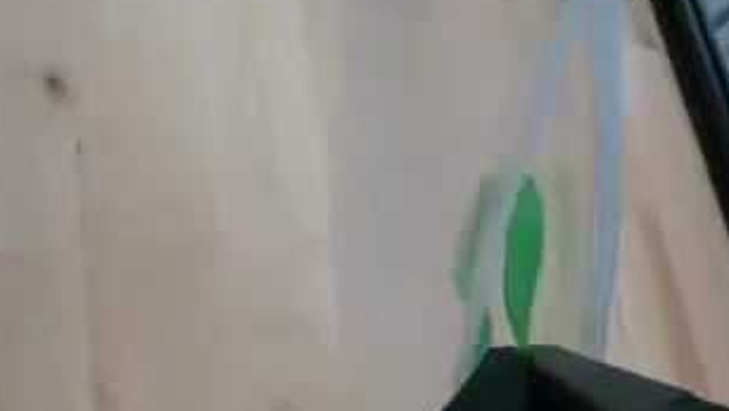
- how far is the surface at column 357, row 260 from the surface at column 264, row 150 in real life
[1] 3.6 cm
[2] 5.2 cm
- 2
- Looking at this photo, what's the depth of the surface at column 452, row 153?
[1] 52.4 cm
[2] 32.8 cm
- 2
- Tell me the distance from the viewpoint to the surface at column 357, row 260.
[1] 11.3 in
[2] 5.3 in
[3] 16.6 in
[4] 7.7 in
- 1
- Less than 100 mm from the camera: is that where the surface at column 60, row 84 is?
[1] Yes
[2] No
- 2
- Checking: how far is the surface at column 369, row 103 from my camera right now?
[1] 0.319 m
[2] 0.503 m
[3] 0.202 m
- 1
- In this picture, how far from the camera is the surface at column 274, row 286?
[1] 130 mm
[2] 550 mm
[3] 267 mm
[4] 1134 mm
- 3
